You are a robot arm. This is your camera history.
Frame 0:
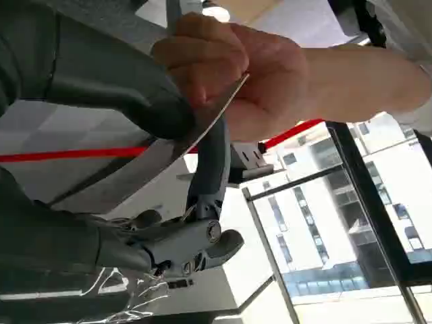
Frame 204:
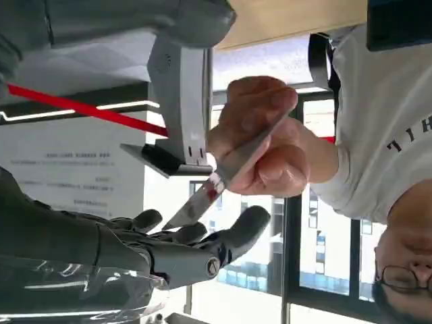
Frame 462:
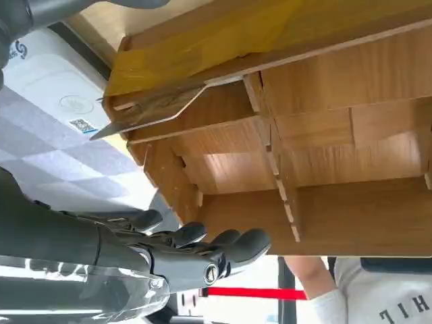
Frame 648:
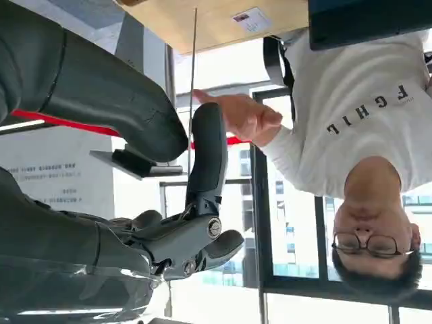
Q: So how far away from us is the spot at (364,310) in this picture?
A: Somewhere near 3.14 metres.
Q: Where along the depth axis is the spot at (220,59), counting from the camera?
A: The depth is 2.84 metres.
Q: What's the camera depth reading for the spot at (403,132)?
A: Roughly 0.76 metres from the viewpoint.
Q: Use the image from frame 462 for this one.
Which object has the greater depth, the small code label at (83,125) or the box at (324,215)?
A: The small code label, it's more distant.
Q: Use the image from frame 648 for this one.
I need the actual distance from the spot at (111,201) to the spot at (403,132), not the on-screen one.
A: About 2.99 metres.
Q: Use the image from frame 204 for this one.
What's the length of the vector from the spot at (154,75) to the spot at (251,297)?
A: They're about 3.21 metres apart.
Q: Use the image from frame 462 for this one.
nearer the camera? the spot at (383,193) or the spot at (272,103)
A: The spot at (272,103) is in front.
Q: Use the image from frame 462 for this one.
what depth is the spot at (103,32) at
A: Approximately 0.22 metres.
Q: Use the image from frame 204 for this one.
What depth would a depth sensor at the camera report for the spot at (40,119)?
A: Around 4.28 metres.
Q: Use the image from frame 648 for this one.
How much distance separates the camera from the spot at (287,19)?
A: Approximately 0.56 metres.
